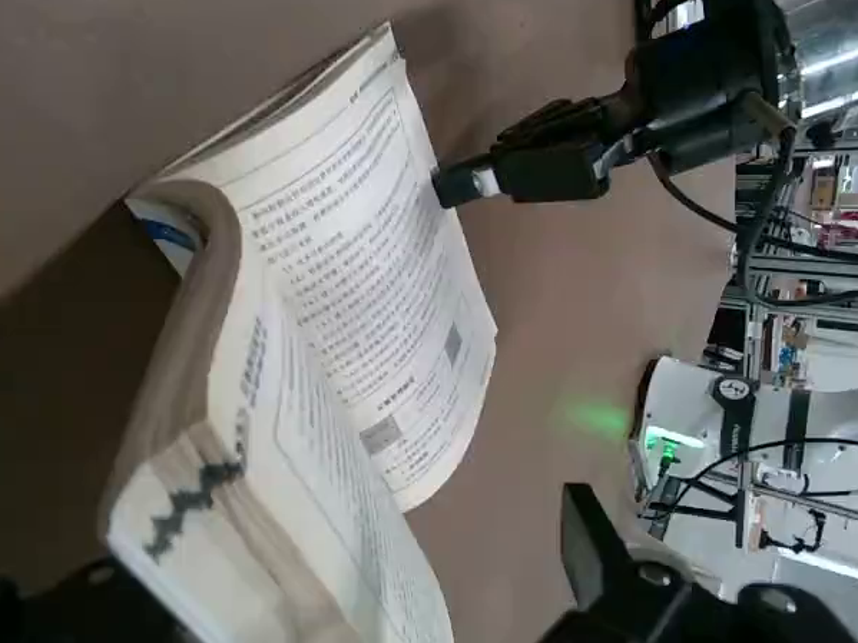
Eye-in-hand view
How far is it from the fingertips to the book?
1.5 inches
